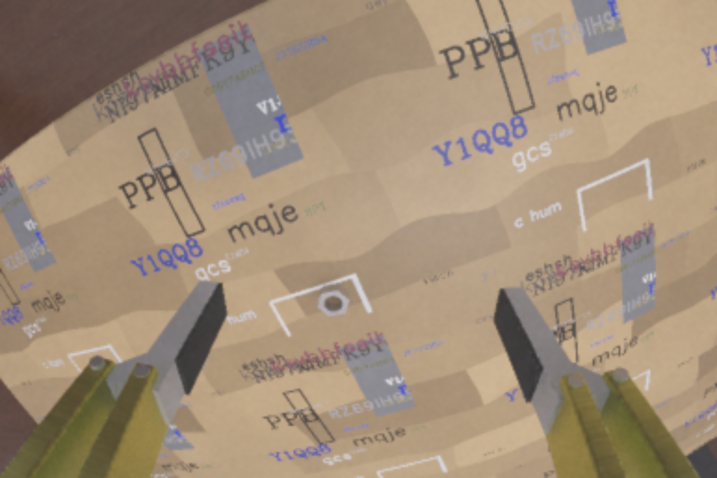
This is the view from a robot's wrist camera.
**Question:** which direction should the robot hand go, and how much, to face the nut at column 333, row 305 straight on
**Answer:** 16 millimetres left and 54 millimetres down

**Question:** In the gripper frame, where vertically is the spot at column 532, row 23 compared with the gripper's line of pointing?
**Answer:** 104 millimetres up

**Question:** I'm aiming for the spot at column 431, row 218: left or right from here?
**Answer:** Right

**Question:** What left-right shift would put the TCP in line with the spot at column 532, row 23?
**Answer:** 85 millimetres right

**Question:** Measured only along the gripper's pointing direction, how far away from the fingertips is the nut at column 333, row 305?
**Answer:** 76 millimetres

